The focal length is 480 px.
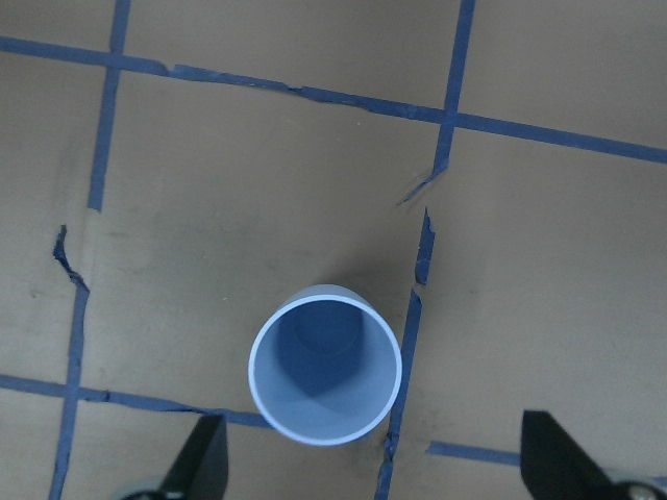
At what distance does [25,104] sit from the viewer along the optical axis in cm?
33.0

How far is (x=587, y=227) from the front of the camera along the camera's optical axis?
34.5 cm

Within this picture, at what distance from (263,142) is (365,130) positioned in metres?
0.072

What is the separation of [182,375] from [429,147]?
0.240 meters

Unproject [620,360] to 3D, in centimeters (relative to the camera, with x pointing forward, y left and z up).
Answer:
(35.3, -20.7, -8.4)

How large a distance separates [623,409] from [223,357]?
0.977 ft

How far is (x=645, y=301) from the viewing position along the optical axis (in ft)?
1.149

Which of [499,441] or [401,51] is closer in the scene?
[401,51]

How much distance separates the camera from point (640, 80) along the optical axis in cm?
33.7

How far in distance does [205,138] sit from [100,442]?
23.4 cm

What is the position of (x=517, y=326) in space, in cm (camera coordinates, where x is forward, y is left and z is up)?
(35.0, -12.9, -5.8)

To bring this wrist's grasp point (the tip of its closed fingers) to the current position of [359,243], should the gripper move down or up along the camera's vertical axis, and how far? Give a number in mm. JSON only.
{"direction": "up", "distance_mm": 63}

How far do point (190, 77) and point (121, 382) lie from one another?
222 mm

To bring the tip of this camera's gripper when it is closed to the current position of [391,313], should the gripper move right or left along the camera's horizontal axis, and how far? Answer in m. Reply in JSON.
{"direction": "right", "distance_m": 0.026}

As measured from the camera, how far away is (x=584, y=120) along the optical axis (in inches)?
13.34

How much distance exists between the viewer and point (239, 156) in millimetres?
336

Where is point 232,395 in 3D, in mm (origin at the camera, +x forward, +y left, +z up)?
(350, 78, -108)

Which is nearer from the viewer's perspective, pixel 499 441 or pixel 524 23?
pixel 524 23

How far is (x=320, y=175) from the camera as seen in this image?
1.110 ft

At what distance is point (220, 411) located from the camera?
0.350 metres

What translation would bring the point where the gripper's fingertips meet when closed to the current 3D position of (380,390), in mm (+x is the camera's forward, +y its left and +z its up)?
(112, -12, -21)

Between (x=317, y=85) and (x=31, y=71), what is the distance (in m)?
0.196

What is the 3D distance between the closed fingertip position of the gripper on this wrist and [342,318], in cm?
18.5

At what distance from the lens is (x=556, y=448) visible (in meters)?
0.123

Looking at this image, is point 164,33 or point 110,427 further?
point 110,427
